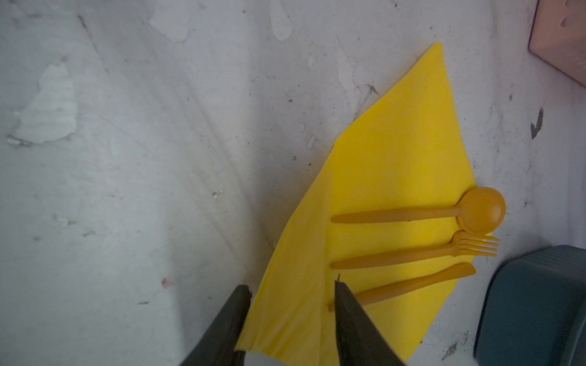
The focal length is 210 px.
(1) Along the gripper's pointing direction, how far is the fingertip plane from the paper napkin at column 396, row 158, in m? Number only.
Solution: 0.070
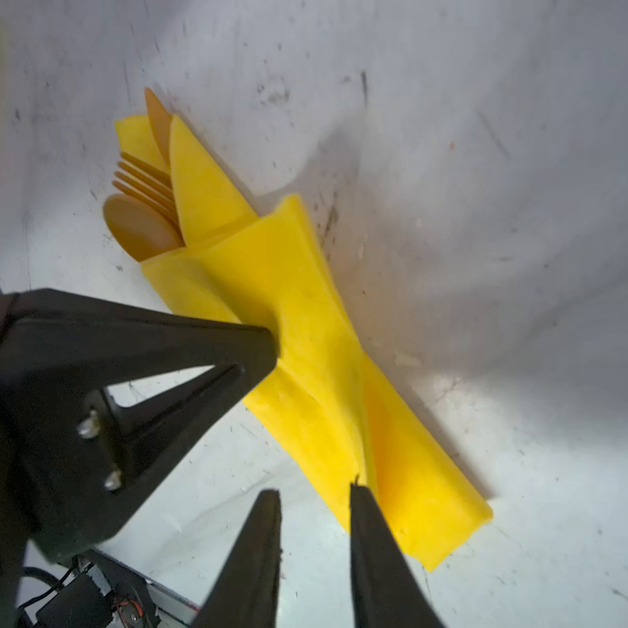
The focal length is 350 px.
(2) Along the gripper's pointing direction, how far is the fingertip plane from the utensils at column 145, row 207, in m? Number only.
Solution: 0.091
